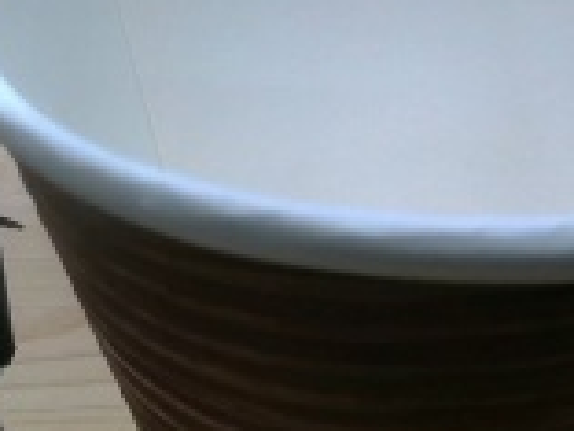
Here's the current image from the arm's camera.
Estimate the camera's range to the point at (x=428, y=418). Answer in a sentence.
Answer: The range from the camera to the point at (x=428, y=418) is 4.7 centimeters.
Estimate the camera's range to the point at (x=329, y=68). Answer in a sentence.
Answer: The range from the camera to the point at (x=329, y=68) is 11.4 centimeters.
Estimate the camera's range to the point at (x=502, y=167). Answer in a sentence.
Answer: The range from the camera to the point at (x=502, y=167) is 11.9 centimeters.
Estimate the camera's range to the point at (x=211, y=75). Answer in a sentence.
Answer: The range from the camera to the point at (x=211, y=75) is 10.7 centimeters.
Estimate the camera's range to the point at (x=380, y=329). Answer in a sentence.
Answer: The range from the camera to the point at (x=380, y=329) is 4.2 centimeters.
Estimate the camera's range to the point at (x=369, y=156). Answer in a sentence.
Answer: The range from the camera to the point at (x=369, y=156) is 11.8 centimeters.
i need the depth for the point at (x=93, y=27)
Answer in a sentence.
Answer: Seen from the camera, the point at (x=93, y=27) lies at a depth of 9.2 centimeters.
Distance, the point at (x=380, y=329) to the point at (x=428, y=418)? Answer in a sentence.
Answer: The distance from the point at (x=380, y=329) to the point at (x=428, y=418) is 0.9 centimeters.
